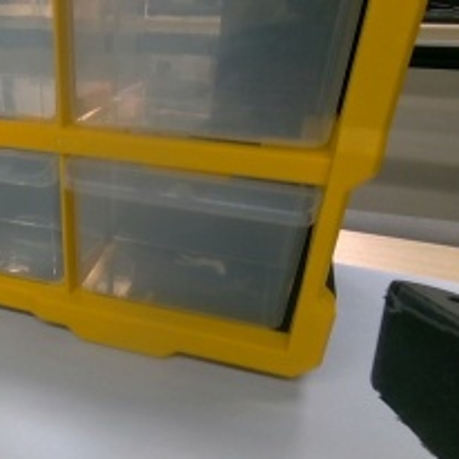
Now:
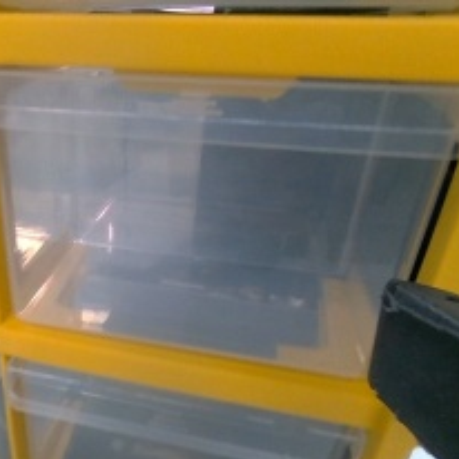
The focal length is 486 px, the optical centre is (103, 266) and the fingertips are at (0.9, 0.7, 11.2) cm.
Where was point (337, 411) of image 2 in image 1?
[300, 173]
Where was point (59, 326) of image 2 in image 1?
[105, 127]
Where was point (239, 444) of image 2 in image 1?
[230, 205]
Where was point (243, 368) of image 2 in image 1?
[236, 147]
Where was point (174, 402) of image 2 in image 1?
[187, 177]
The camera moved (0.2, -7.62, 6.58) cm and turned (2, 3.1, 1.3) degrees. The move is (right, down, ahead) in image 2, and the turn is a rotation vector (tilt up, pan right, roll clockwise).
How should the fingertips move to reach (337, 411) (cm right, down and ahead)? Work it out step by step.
Same point in image 1: (300, 173)
Lens distortion: small
Without the rotation = (300, 173) rotated by (-2, -3.1, -1.3) degrees = (267, 188)
Shift in y = 188 − 411 = -223 px
Pixels from centre = 188 − 266 = -78 px
Depth = (focal length × move down − pixels from centre × move ahead) ÷ shift = (486 × (-7.62) − (-78) × 6.58) ÷ (-223) = (-3703.32 − (-513.24)) ÷ (-223) = -3190.08 ÷ (-223) = 14.3 cm
Right of the camera = (x − centre x) × depth ÷ focal length = (337 − 103) × 14.3 ÷ 486 = 6.9 cm
Down from the camera = (y − centre y) × depth ÷ focal length = (411 − 266) × 14.3 ÷ 486 = 4.3 cm
From the fingertips = (right, down, depth) − fingertips = (6.9, 4.3, 14.3) − (0.9, 0.7, 11.2) = (6.0, 3.6, 3.1) cm
Between the fingers? no
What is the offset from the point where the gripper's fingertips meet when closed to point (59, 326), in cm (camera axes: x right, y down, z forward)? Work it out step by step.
Same point in image 1: (105, 127)
Lens distortion: small
Without the rotation = (105, 127) rotated by (-2, -3.1, -1.3) degrees = (76, 145)
Shift in y = 145 − 326 = -181 px
Pixels from centre = 145 − 266 = -121 px
Depth = (focal length × move down − pixels from centre × move ahead) ÷ shift = (486 × (-7.62) − (-121) × 6.58) ÷ (-181) = (-3703.32 − (-796.18)) ÷ (-181) = -2907.14 ÷ (-181) = 16.1 cm
Right of the camera = (x − centre x) × depth ÷ focal length = (59 − 103) × 16.1 ÷ 486 = -1.5 cm
Down from the camera = (y − centre y) × depth ÷ focal length = (326 − 266) × 16.1 ÷ 486 = 2.0 cm
From the fingertips = (right, down, depth) − fingertips = (-1.5, 2.0, 16.1) − (0.9, 0.7, 11.2) = (-2.4, 1.3, 4.9) cm
Between the fingers? no
